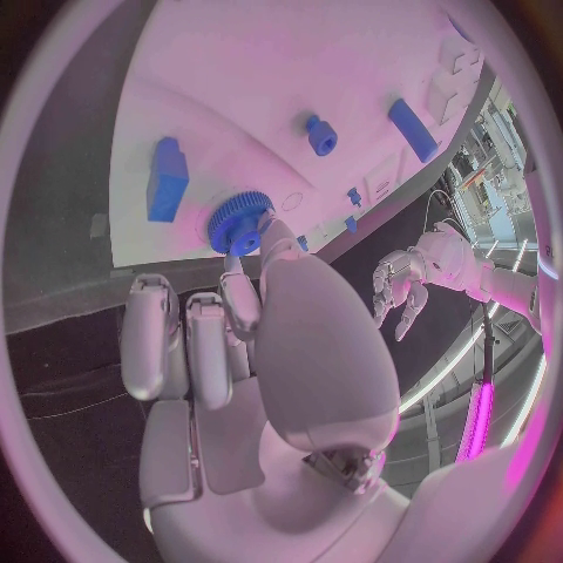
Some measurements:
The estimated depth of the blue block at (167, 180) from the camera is 5 centimetres.
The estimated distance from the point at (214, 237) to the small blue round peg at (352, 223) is 26 centimetres.
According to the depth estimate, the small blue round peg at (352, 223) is 28 centimetres from the camera.
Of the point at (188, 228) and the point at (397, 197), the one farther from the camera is the point at (397, 197).
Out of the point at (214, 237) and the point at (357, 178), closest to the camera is the point at (214, 237).
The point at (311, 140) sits 7 centimetres from the camera.
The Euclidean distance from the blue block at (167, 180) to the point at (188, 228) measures 7 centimetres.
